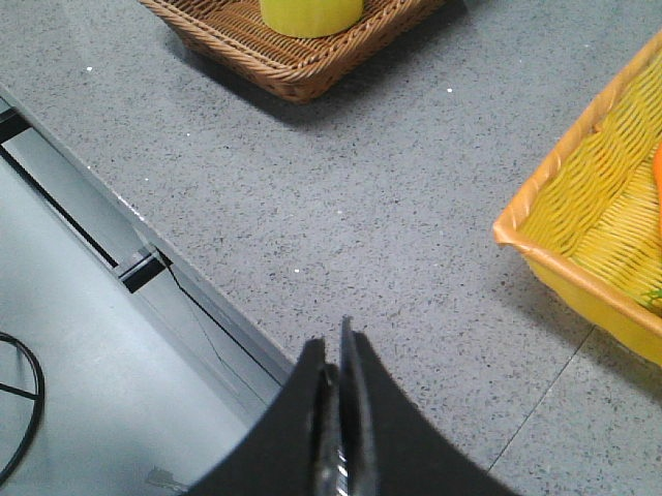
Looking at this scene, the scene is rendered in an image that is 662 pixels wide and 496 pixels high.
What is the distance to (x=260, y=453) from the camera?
7.1cm

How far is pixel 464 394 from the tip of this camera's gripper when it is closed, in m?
0.23

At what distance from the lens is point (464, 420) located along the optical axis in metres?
0.31

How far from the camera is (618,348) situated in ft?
1.07

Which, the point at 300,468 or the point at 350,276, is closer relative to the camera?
the point at 300,468

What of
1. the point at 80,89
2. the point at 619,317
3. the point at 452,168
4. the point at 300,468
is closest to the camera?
the point at 300,468

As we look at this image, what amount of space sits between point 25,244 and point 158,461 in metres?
0.76

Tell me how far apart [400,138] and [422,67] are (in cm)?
10.2

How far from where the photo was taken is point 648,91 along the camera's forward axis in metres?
0.40

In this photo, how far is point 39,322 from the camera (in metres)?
1.31

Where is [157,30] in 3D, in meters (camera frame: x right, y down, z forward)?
(-0.187, -0.227, 0.566)

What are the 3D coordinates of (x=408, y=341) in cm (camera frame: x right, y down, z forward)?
(5.3, 7.0, 33.7)

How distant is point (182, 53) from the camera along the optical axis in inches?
21.22

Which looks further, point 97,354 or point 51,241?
point 51,241

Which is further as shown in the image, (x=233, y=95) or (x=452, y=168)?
(x=233, y=95)

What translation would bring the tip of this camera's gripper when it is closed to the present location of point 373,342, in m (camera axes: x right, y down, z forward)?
(0.028, 0.039, 0.222)

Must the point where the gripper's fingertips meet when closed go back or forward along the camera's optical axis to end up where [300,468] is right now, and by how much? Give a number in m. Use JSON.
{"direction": "back", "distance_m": 0.050}

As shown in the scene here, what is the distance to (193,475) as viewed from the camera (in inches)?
42.32

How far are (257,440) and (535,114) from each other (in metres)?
0.45

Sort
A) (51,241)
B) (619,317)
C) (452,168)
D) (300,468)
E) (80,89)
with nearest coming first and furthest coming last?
1. (300,468)
2. (619,317)
3. (452,168)
4. (80,89)
5. (51,241)

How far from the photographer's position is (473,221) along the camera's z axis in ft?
1.29

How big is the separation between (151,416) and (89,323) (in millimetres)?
313

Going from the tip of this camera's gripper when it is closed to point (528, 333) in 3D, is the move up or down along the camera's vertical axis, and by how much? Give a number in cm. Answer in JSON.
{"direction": "down", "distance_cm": 3.2}

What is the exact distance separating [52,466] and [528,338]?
3.735 feet

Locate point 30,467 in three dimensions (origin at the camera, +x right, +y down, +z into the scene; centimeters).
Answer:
(-64.1, 50.0, 110.6)

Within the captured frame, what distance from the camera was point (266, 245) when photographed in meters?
0.39

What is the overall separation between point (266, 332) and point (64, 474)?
1008 mm
